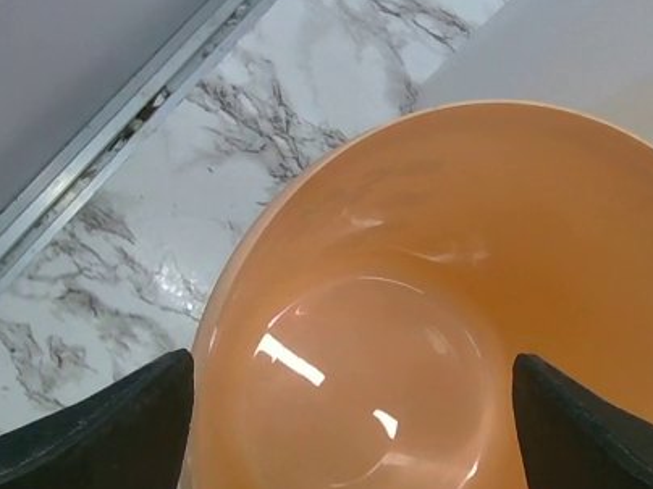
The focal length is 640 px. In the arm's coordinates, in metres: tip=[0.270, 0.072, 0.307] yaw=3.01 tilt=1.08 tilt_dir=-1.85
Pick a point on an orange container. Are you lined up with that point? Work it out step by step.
Orange container: pixel (469, 238)
Going straight down, the gripper lands at: (248, 394)
Error right in the picture ≈ 0.090 m
Error up in the picture ≈ 0.072 m
Picture right, in the arm's axes = (cos(yaw), sin(yaw)) = (cos(3.01), sin(3.01)) = (-0.991, 0.131)
Picture up, in the arm's axes = (-sin(yaw), cos(yaw)) = (-0.131, -0.991)
Move = error right × picture right + error up × picture up = 0.090 × (-0.991, 0.131) + 0.072 × (-0.131, -0.991) = (-0.099, -0.060) m
Goal = tip + move = (0.270, 0.072) + (-0.099, -0.060) = (0.171, 0.012) m
Length of the move = √((-0.099)² + (-0.060)²) = 0.116 m
Lined up (within 0.02 m)? 0.116 ≥ 0.02, so no
